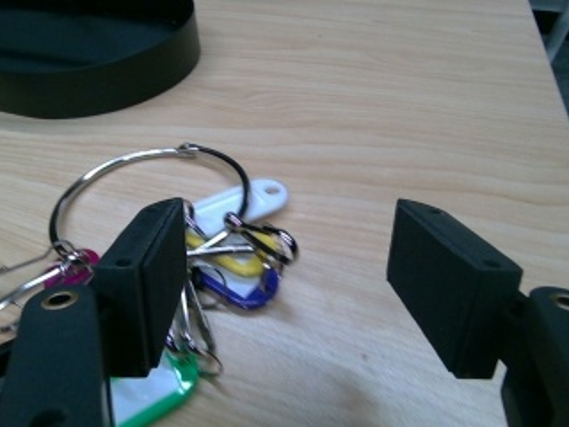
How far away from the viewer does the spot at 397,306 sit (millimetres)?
Roughly 143 mm from the viewpoint.

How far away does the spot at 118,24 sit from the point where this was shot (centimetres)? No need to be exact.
31 cm.

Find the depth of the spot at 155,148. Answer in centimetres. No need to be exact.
Looks like 20 cm.

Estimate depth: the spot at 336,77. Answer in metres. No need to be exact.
I'd say 0.26 m.

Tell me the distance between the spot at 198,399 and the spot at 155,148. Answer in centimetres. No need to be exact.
My estimate is 13 cm.

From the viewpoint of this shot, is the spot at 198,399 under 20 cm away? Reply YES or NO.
YES

